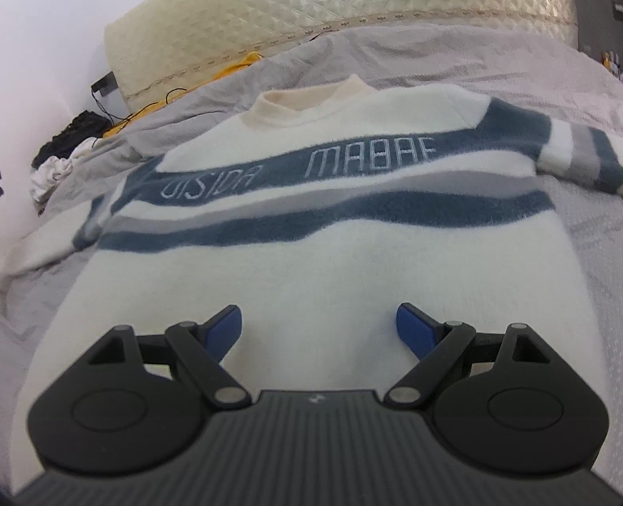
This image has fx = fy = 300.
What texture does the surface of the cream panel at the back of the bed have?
It has a quilted texture.
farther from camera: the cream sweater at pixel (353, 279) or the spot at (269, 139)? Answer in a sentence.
As for the cream sweater at pixel (353, 279) and the spot at (269, 139), the farther away is the spot at (269, 139).
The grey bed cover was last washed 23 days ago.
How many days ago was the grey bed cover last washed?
The grey bed cover was last washed 23 days ago.
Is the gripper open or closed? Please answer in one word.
Open
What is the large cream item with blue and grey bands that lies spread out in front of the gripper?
A sweater
